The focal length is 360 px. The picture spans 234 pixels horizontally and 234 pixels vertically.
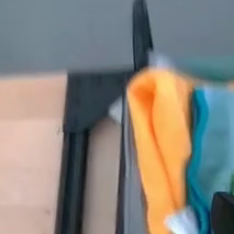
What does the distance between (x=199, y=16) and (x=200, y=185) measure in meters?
1.151

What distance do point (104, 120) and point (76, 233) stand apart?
11.0 cm

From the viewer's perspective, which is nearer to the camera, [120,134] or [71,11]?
[120,134]

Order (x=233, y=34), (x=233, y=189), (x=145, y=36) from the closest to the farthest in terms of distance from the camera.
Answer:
(x=233, y=189)
(x=145, y=36)
(x=233, y=34)

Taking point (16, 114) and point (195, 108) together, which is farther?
point (16, 114)

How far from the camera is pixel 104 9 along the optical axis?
140.6 centimetres

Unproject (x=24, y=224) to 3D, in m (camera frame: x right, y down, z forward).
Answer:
(-0.091, 0.106, 0.334)

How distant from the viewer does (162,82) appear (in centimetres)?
24.0

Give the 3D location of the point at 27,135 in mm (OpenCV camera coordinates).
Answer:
(-94, 19, 363)

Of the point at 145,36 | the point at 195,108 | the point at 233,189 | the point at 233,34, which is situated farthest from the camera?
the point at 233,34

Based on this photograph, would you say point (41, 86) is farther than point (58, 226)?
Yes

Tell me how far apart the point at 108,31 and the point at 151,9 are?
172 mm

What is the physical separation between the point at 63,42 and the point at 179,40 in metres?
0.439

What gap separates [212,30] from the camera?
1.277 metres

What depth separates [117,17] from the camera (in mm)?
1382

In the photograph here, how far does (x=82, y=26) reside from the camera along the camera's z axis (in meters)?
1.403

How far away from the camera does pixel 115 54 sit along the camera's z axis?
4.366 ft

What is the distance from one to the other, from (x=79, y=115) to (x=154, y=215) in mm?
133

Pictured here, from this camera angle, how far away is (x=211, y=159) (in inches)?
10.20

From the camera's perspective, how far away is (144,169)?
243 mm

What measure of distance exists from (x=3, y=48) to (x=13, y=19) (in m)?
0.137

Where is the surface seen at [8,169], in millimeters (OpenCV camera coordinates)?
(-114, 55, 357)

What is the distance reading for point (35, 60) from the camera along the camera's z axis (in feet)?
4.603
